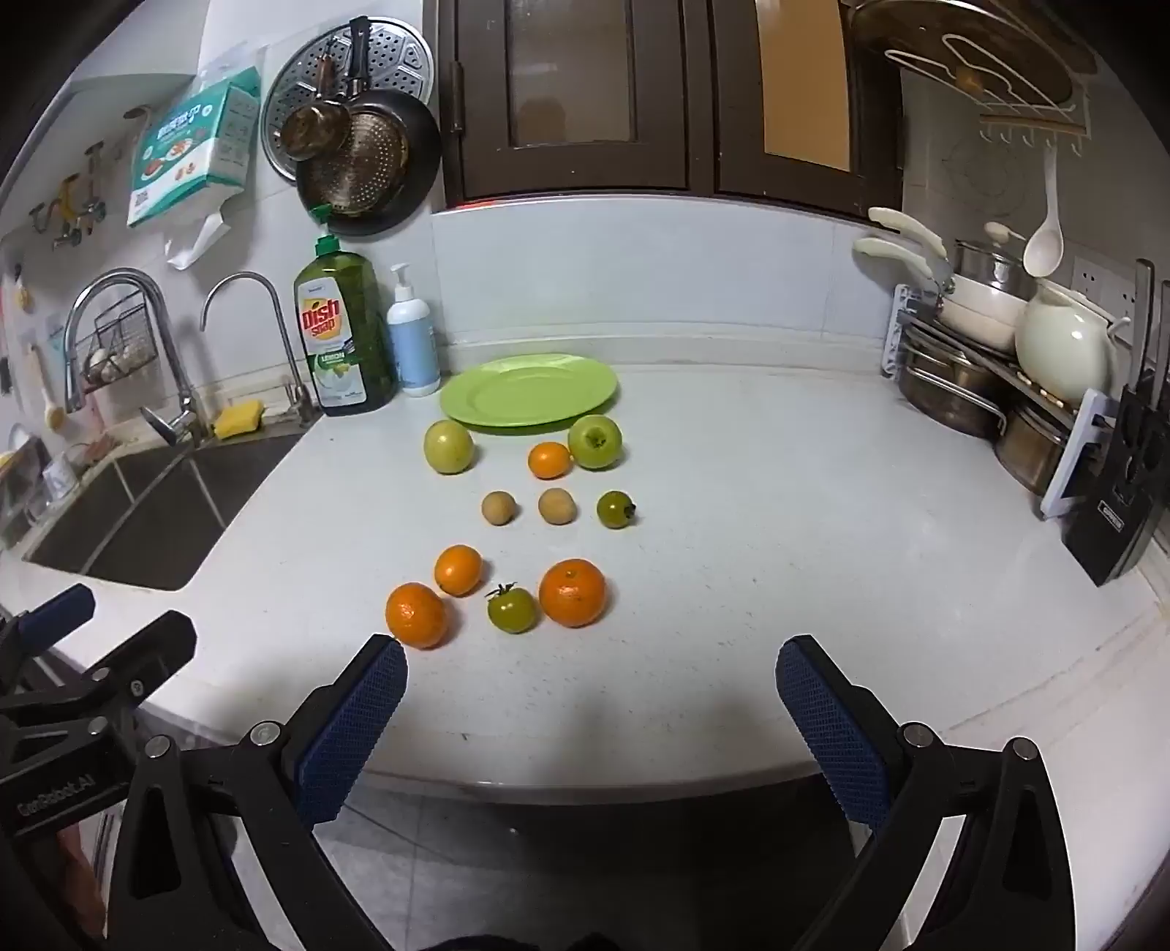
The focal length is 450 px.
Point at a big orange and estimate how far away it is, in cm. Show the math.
Pixel: (570, 586)
Opposite edges: (572, 559), (572, 627)
Size in pixels = 627 - 559 = 68 px
Real size ≈ 4.2 cm
Depth = focal length * real size / size in pixels = 450 * 4.2 / 68 = 27.8 cm
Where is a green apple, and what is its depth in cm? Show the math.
Pixel: (594, 437)
Opposite edges: (567, 442), (621, 442)
Size in pixels = 621 - 567 = 54 px
Real size ≈ 4.9 cm
Depth = focal length * real size / size in pixels = 450 * 4.9 / 54 = 40.8 cm
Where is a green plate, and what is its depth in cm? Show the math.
Pixel: (542, 388)
Opposite edges: (440, 398), (617, 383)
Size in pixels = sqrt((617 - 440)^2 + (398 - 383)^2) = 178 px
Real size ≈ 22.3 cm
Depth = focal length * real size / size in pixels = 450 * 22.3 / 178 = 56.4 cm
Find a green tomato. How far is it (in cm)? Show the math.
Pixel: (510, 606)
Opposite edges: (488, 609), (536, 609)
Size in pixels = 536 - 488 = 48 px
Real size ≈ 3.0 cm
Depth = focal length * real size / size in pixels = 450 * 3.0 / 48 = 28.1 cm
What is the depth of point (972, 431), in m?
0.477
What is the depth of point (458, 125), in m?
0.469
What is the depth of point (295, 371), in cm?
54.6
